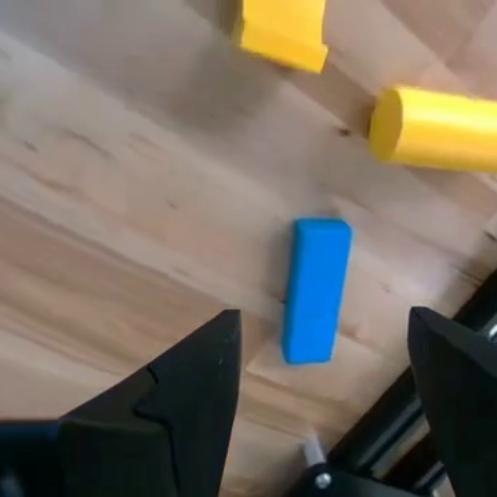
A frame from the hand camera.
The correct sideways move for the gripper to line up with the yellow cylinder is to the right.
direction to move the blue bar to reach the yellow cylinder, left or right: right
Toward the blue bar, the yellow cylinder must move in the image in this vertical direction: down.
